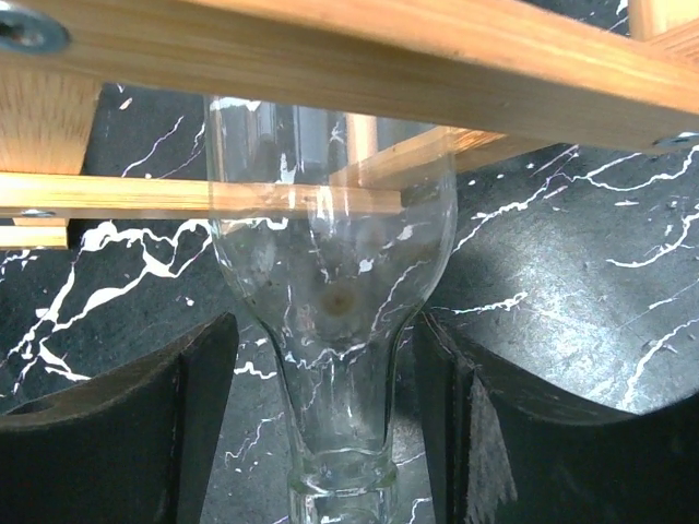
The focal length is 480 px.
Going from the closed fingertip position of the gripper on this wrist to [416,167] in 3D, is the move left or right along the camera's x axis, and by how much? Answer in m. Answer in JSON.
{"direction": "right", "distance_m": 0.023}

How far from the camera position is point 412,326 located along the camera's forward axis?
7.34 inches

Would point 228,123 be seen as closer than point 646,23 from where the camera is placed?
No

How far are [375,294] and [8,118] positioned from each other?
79 millimetres

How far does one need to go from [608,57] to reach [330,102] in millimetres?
37

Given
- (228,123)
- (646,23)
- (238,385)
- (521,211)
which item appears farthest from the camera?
(238,385)

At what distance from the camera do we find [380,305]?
0.111 metres

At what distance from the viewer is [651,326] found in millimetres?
165

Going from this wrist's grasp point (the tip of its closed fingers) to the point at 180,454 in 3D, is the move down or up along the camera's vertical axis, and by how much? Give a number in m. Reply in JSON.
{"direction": "down", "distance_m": 0.021}

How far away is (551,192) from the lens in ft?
0.572

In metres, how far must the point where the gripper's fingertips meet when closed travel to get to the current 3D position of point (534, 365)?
0.083

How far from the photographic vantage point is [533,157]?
17.6 cm

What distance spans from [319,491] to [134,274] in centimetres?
14.7

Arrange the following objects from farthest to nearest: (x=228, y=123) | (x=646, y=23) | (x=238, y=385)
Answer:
(x=238, y=385), (x=228, y=123), (x=646, y=23)

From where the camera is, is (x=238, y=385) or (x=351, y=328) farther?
(x=238, y=385)

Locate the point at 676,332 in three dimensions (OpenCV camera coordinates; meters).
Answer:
(0.114, 0.025, 0.163)

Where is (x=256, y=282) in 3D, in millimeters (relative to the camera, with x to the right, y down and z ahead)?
(-22, 5, 111)

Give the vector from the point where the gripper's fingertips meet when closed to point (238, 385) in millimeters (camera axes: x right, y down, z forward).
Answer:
(-40, 34, 55)

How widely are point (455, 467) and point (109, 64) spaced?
0.092 m

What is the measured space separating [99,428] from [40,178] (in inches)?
3.18

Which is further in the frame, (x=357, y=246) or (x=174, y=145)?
(x=174, y=145)

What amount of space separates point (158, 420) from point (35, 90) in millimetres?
60

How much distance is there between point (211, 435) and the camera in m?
0.122

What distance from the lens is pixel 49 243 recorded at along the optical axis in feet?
0.693

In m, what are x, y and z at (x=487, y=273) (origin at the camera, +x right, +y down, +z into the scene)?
(0.052, 0.004, 0.179)

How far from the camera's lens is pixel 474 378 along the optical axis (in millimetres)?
89

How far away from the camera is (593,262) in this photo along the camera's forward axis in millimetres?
170
